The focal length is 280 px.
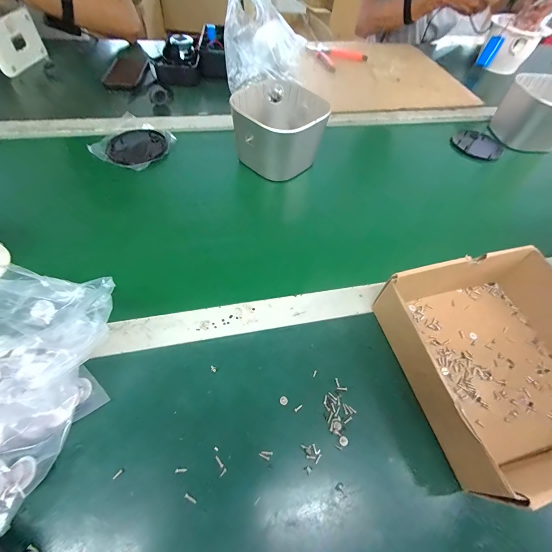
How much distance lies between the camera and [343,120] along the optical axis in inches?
23.91

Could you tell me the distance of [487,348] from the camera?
1.104 feet

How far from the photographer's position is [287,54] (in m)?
0.609

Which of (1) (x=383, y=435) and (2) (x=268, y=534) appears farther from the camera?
(1) (x=383, y=435)

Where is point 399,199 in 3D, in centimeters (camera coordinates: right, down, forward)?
(32.5, -20.2, 73.3)

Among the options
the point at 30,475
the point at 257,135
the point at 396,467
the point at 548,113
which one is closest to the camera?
the point at 30,475

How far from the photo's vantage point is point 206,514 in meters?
0.238

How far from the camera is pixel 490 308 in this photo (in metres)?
0.365

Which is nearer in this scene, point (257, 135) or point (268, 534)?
point (268, 534)

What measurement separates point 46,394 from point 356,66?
0.906 meters

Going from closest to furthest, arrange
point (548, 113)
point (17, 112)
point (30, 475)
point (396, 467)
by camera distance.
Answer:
point (30, 475) → point (396, 467) → point (548, 113) → point (17, 112)

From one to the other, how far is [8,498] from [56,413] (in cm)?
5.9

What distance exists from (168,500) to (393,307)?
0.293 metres

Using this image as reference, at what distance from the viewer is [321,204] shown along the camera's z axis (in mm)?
748

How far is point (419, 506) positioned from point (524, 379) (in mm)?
190

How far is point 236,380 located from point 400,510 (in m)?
0.188

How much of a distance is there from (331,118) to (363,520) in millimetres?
663

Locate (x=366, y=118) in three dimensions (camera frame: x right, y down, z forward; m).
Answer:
(0.200, -0.348, 0.614)

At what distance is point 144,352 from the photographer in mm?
307

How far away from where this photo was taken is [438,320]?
1.153 feet

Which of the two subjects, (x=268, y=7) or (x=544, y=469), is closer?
(x=544, y=469)

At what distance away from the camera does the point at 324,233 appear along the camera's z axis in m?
0.776

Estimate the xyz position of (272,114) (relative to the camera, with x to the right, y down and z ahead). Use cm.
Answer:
(-0.7, -30.5, 52.8)
